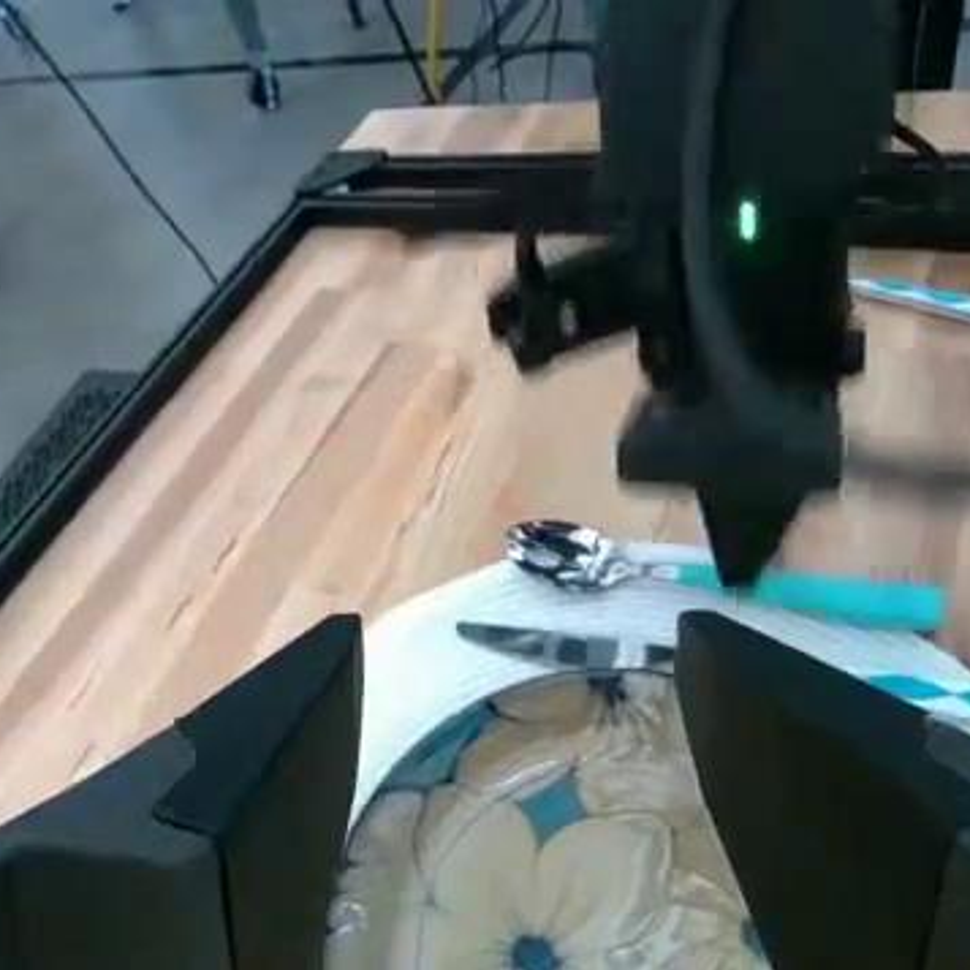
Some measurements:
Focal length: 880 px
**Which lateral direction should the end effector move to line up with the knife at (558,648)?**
right

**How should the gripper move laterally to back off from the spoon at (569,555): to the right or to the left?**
left

